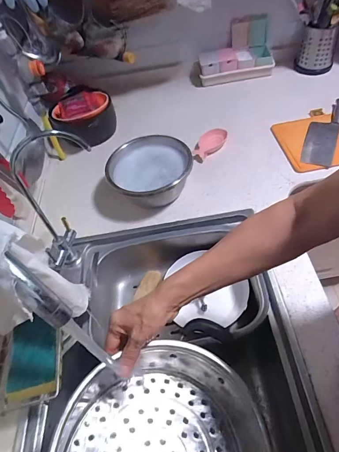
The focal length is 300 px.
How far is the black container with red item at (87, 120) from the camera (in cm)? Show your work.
Edge pixels: (49, 117), (116, 117)
True size ≈ 19.6 cm
Size in pixels = 116 - 49 = 67 px
Depth = focal length · true size / size in pixels = 300 · 19.6 / 67 = 87.8 cm
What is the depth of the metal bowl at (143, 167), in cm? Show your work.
Edge pixels: (104, 171), (191, 171)
True size ≈ 20.3 cm
Size in pixels = 191 - 104 = 87 px
Depth = focal length · true size / size in pixels = 300 · 20.3 / 87 = 70.0 cm
